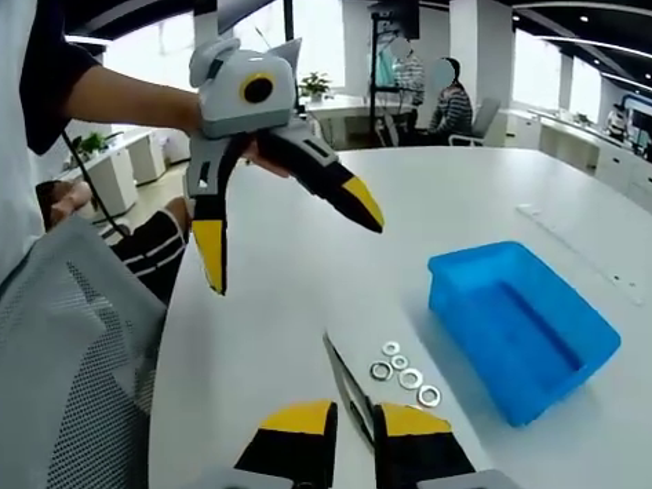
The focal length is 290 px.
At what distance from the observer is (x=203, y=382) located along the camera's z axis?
21.7cm

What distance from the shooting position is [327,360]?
231 mm

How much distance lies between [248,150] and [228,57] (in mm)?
92

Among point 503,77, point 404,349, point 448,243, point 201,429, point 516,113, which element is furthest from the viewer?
point 503,77

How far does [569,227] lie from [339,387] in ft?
1.601

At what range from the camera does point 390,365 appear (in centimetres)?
21.9

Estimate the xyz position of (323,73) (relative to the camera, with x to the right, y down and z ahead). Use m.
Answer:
(-0.081, -1.978, 2.958)

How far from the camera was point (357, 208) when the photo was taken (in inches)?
9.00

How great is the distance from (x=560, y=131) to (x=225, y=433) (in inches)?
135.56

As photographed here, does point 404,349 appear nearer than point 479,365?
No

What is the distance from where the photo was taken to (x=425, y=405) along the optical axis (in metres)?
0.183

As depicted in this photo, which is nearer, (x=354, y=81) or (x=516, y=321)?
(x=516, y=321)

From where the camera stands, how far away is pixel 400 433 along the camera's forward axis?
0.250ft

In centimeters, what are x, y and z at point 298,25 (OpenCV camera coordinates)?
(-49.1, -316.7, 332.0)

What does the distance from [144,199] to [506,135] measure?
5.164 m

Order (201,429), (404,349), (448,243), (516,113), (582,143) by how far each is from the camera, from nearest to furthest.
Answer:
(201,429) → (404,349) → (448,243) → (582,143) → (516,113)

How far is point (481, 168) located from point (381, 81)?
4.776 feet

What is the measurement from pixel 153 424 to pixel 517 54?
5725 millimetres

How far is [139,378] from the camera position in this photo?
22.4 centimetres

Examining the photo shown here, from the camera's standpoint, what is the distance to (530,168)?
0.685 m

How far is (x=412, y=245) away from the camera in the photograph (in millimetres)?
369

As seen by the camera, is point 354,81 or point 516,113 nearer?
point 516,113

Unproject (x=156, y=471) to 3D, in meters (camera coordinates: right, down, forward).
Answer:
(-0.137, 0.164, 0.141)
